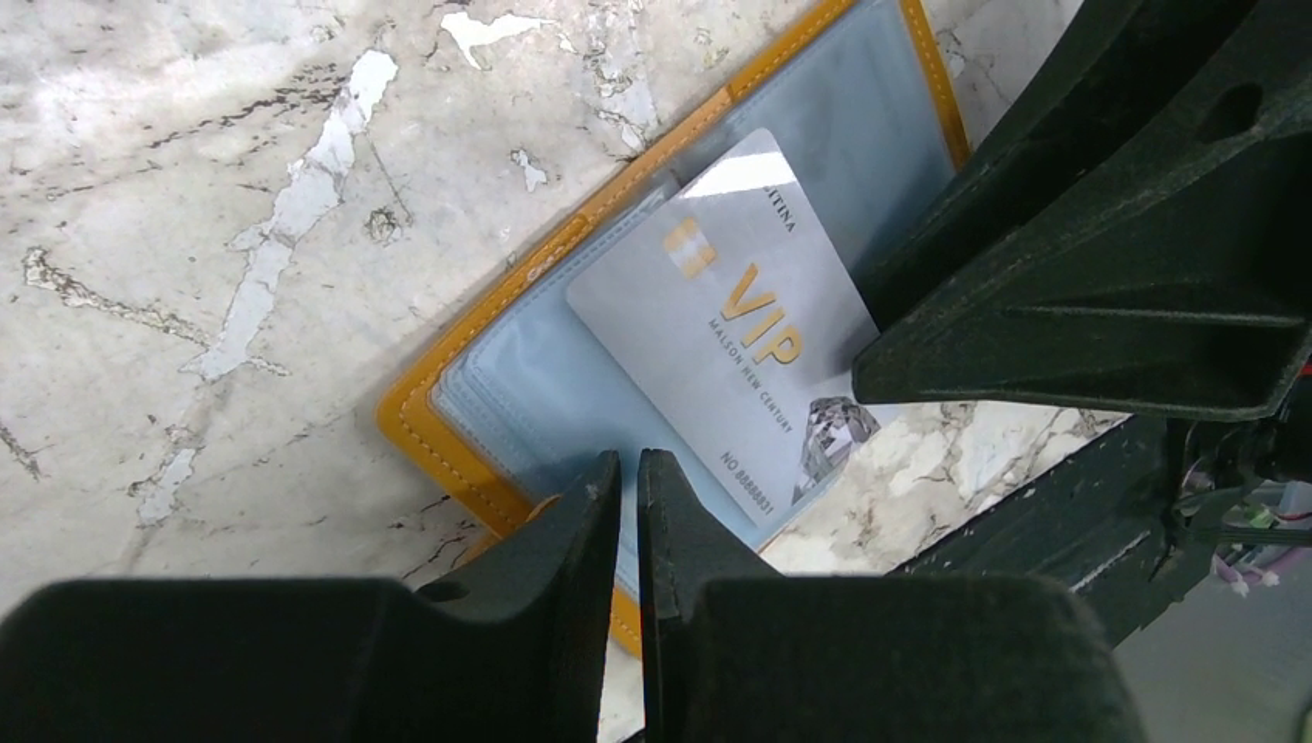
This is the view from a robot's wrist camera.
(1) In the real world, how wide is the pale credit card, in mm?
Solution: Approx. 54 millimetres.
